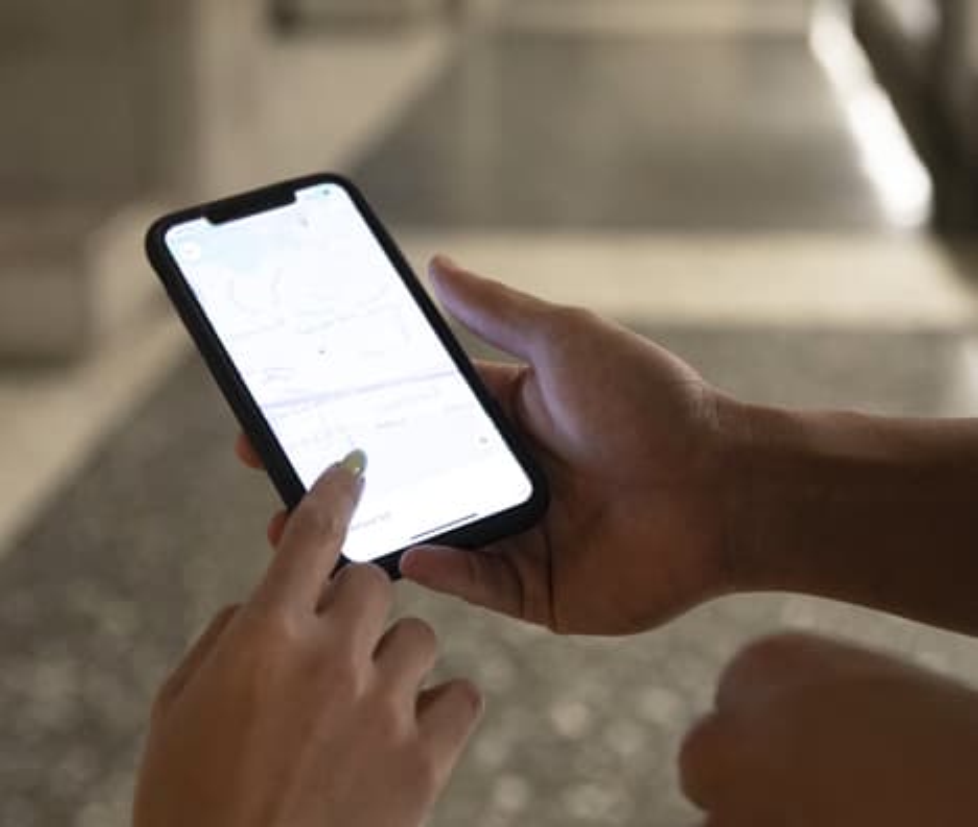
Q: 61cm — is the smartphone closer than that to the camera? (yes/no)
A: No
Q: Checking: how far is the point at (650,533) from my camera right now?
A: 85.5cm
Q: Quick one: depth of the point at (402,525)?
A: 82.4cm
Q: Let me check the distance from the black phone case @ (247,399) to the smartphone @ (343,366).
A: 4.1cm
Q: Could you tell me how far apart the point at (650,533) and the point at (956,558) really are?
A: 10.5cm
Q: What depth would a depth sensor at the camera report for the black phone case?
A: 82.8cm
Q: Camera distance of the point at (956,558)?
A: 82.5cm
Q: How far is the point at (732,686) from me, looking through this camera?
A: 83.9cm
